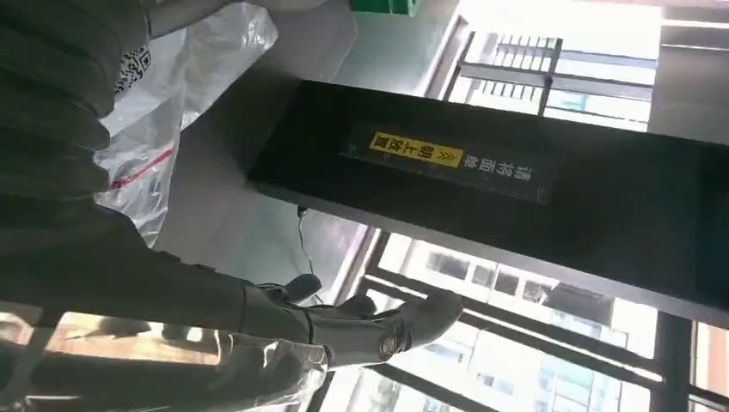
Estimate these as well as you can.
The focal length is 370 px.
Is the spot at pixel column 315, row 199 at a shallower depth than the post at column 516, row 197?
no
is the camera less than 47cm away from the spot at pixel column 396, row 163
yes
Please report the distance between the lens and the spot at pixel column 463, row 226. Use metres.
roughly 0.314m
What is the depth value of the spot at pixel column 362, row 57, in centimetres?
roughly 55.8cm
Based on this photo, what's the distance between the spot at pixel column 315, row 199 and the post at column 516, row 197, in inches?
roughly 7.2in
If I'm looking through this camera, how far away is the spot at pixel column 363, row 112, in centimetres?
roughly 39.1cm
